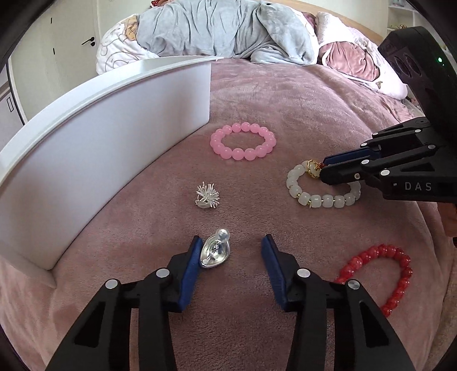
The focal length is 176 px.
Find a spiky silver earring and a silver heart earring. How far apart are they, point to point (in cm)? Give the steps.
Spiky silver earring: pixel (207, 195), depth ~ 13.1 cm
Silver heart earring: pixel (216, 252), depth ~ 10.4 cm
Difference in the image plane ~ 3.6 cm
Depth difference = 13.1 - 10.4 = 2.7 cm
Total distance = sqrt(difference in the image plane**2 + depth difference**2) = sqrt(3.6**2 + 2.7**2) = 4.5 cm
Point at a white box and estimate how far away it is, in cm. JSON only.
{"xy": [94, 148], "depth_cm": 10.1}
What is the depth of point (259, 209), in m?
0.13
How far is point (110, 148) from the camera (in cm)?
11.6
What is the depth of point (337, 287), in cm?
6.5
